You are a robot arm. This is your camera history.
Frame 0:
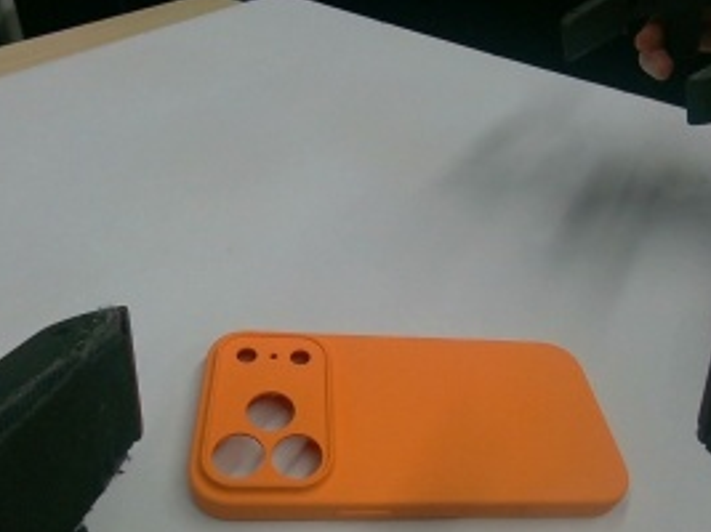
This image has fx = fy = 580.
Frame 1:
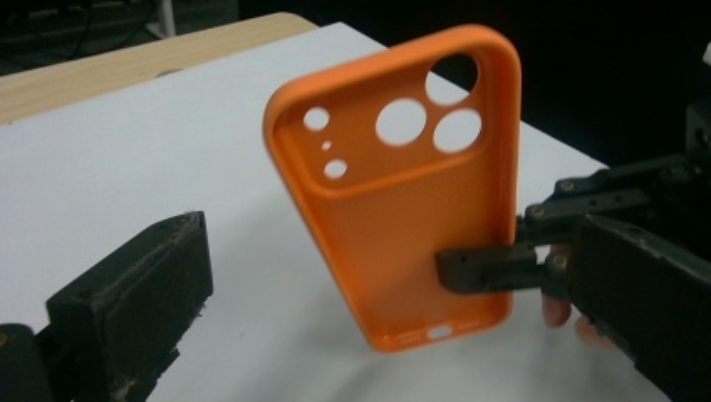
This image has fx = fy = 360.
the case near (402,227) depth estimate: 0.140 meters
